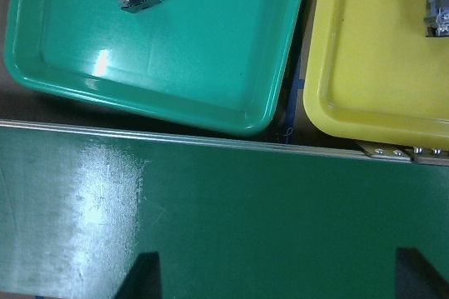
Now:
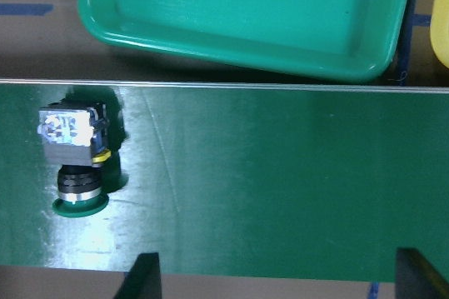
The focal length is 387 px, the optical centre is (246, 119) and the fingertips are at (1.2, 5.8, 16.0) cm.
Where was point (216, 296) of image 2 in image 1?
out of view
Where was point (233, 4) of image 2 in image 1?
[142, 60]
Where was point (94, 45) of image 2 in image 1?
[21, 87]
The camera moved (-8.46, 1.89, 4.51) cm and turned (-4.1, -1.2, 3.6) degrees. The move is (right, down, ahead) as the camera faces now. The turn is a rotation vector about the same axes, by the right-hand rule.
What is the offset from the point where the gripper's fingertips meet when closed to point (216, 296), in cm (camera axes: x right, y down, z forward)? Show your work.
In image 1: out of view, so can't triangulate
Depth ≈ 38.7 cm
Right of the camera = (x - centre x) × depth / focal length = (216 - 246) × 38.7 / 387 = -3.0 cm
Down from the camera = (y - centre y) × depth / focal length = (296 - 119) × 38.7 / 387 = 17.7 cm
Offset = (right, down, depth) - fingertips = (-3.0, 17.7, 38.7) - (1.2, 5.8, 16.0) = (-4.2, 11.9, 22.7) cm
If I closed now, would that point be between the fingertips? no
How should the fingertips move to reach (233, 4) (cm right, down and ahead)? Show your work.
In image 1: (142, 60)
Lens distortion: small
Corrected for the turn = (142, 60) rotated by (4.1, 1.2, -3.6) degrees = (145, 38)
Parallax in x = 145 - 233 = -88 px
Pixels from centre = 145 - 246 = -101 px
Depth = (focal length × move right - pixels from centre × move ahead) / parallax = (387 × (-8.46) - (-101) × 4.51) / (-88) = (-3274.02 - (-455.51)) / (-88) = -2818.51 / (-88) = 32.0 cm
Right of the camera = (x - centre x) × depth / focal length = (233 - 246) × 32.0 / 387 = -1.1 cm
Down from the camera = (y - centre y) × depth / focal length = (4 - 119) × 32.0 / 387 = -9.5 cm
Offset = (right, down, depth) - fingertips = (-1.1, -9.5, 32.0) - (1.2, 5.8, 16.0) = (-2.3, -15.3, 16.0) cm
If I closed now, would that point be between the fingertips? no
